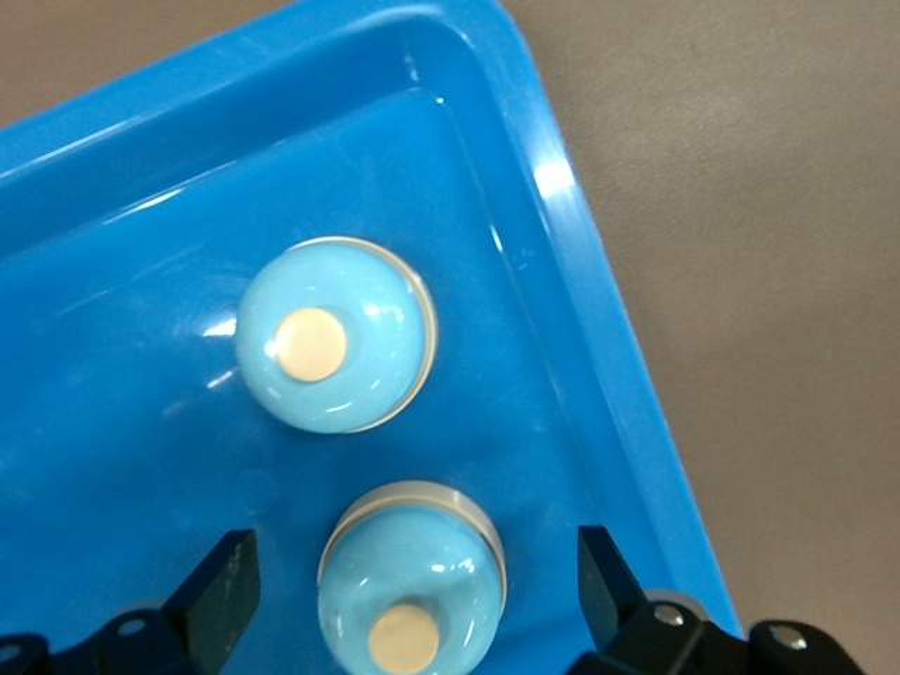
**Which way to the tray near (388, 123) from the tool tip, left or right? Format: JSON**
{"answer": "left"}

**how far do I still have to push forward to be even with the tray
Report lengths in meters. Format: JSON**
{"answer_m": 0.033}

